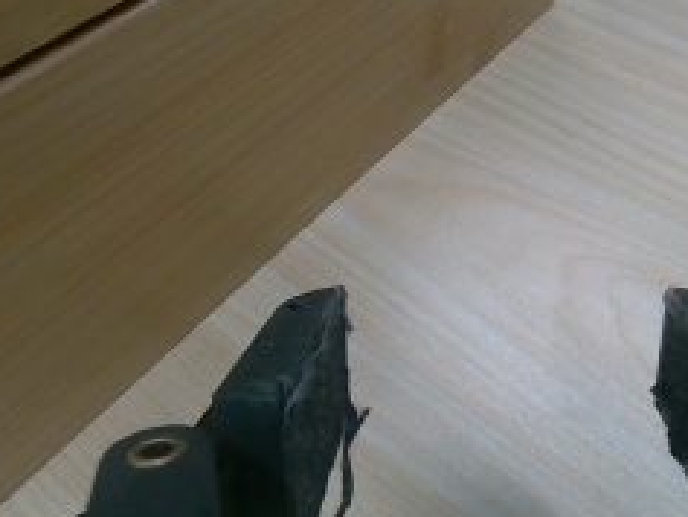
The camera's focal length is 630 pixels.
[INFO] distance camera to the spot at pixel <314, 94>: 14.9 centimeters
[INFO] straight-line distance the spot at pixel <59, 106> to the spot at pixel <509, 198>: 11.2 centimeters
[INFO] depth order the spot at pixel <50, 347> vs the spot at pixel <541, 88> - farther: The spot at pixel <541, 88>
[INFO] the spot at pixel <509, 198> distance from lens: 17.3 centimeters
